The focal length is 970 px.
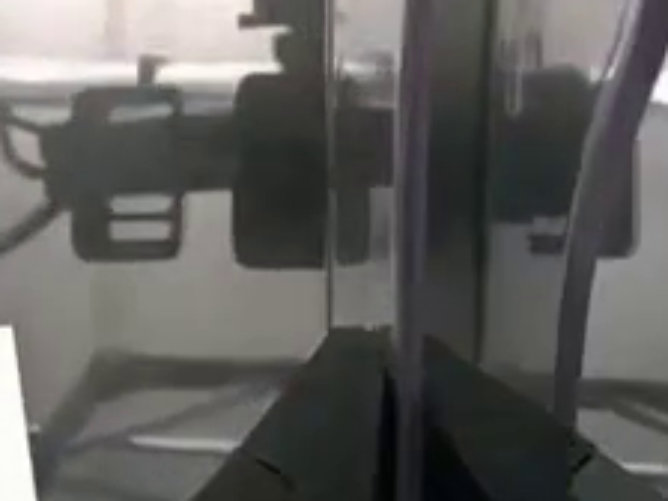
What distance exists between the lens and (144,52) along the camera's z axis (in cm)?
16.8

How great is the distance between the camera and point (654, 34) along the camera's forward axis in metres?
0.169

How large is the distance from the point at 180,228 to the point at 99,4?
42mm

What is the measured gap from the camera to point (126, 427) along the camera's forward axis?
18.4 cm

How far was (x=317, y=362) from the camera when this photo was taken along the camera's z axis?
0.096 metres

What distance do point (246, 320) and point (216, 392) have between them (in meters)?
0.015

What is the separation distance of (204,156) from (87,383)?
4.9cm

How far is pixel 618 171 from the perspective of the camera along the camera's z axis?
6.90 inches

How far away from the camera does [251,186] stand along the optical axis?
0.570ft

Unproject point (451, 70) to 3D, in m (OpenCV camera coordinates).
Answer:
(0.020, -0.032, 0.170)

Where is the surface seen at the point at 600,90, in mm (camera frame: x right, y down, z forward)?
(47, -28, 172)

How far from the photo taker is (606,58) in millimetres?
170

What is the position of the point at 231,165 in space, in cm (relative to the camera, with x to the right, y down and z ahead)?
(-1.9, -1.5, 17.3)

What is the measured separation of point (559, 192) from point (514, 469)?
11.0cm

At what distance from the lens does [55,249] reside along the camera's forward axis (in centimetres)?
17.6

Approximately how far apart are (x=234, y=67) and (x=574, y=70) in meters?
0.060

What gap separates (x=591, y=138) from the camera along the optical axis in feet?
0.569

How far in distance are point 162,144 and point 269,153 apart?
19 millimetres
